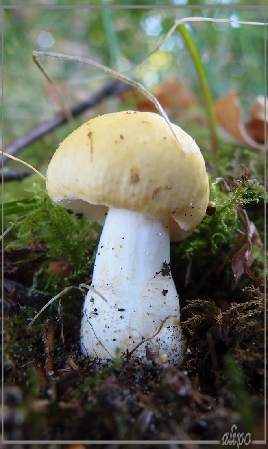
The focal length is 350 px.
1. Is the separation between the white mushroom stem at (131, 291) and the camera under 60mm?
no
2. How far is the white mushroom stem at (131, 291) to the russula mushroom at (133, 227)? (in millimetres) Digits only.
20
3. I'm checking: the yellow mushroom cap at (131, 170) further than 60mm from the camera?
yes
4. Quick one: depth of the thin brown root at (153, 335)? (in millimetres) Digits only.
101
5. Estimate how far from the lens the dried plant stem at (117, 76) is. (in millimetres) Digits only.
99
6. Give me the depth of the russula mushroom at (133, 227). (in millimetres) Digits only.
109
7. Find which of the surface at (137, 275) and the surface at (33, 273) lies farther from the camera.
surface at (33, 273)
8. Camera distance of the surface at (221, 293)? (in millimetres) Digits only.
122
